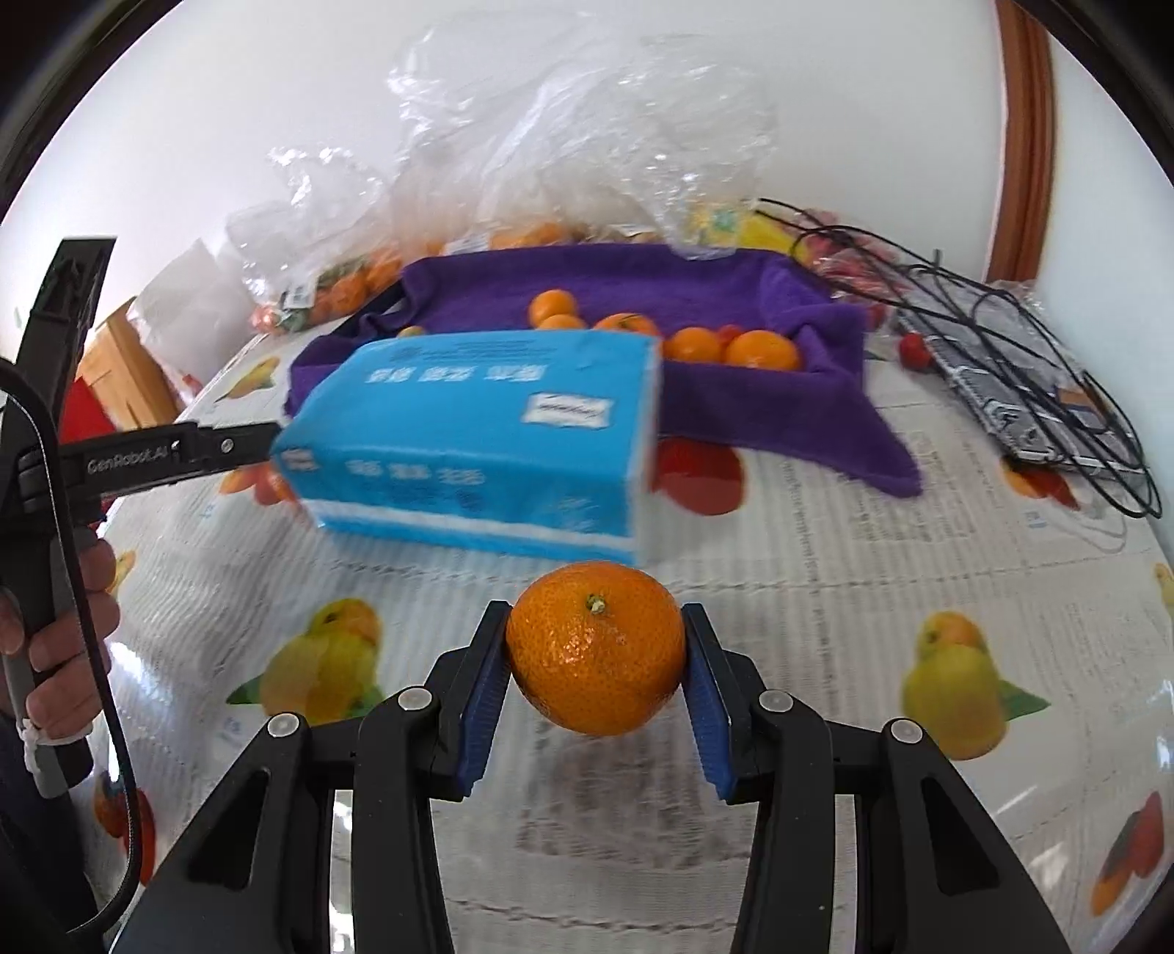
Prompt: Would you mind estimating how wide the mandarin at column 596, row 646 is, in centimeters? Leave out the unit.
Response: 4.0

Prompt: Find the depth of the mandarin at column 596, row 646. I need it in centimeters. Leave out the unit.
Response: 9.0

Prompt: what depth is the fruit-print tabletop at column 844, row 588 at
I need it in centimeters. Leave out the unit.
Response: 15.4

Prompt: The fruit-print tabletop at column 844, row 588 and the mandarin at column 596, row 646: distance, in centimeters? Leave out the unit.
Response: 11.6

